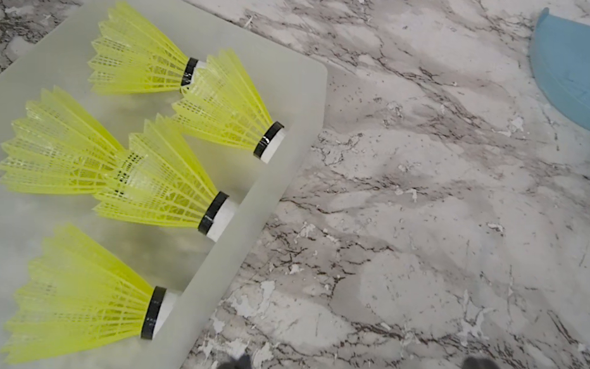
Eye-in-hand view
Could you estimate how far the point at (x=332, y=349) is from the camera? Approx. 9.9 inches
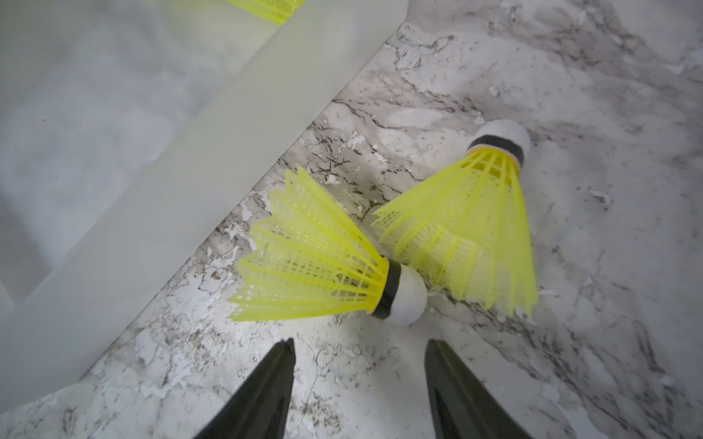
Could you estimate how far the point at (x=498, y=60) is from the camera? Approx. 5.5 inches
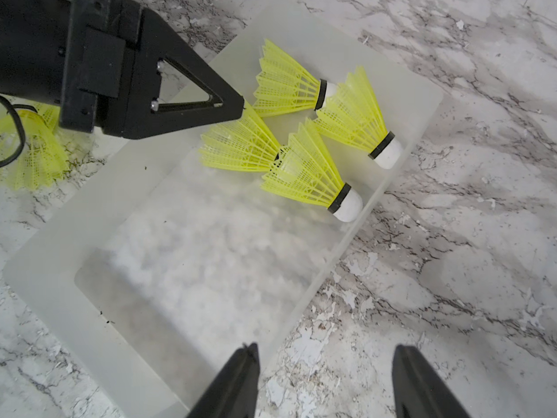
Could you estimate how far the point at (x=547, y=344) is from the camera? Approx. 7.8 inches
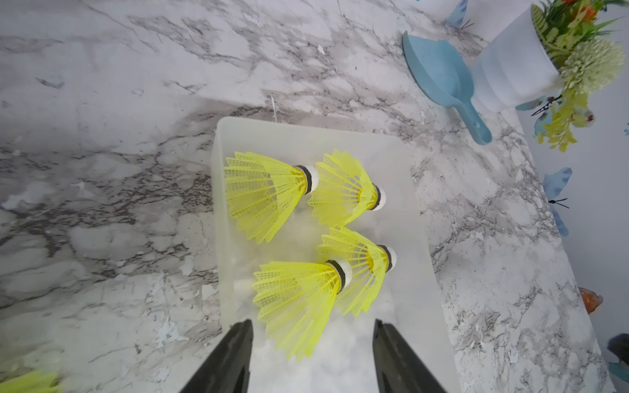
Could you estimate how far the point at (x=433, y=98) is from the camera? Approx. 14.8 inches
